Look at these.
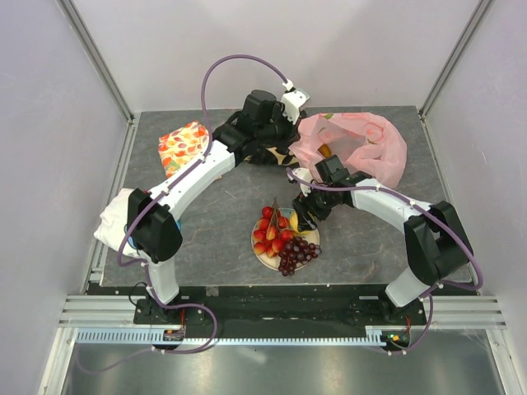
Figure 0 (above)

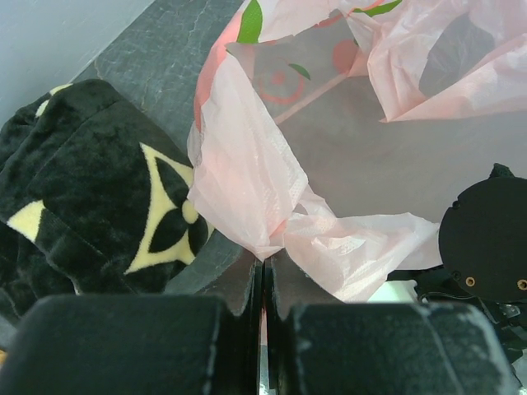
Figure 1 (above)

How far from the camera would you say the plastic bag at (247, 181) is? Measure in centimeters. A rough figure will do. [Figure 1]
Around 12 centimetres.
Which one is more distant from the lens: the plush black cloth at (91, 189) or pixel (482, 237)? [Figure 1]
The plush black cloth at (91, 189).
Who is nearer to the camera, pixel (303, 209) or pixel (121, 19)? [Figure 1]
Pixel (303, 209).
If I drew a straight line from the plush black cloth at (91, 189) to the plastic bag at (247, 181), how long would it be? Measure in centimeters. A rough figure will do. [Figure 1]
Around 27 centimetres.
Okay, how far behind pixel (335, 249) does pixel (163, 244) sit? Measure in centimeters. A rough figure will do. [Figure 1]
Around 19 centimetres.
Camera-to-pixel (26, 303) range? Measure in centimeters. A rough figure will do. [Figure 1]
Around 35 centimetres.
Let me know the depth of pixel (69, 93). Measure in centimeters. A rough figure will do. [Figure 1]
Around 35 centimetres.
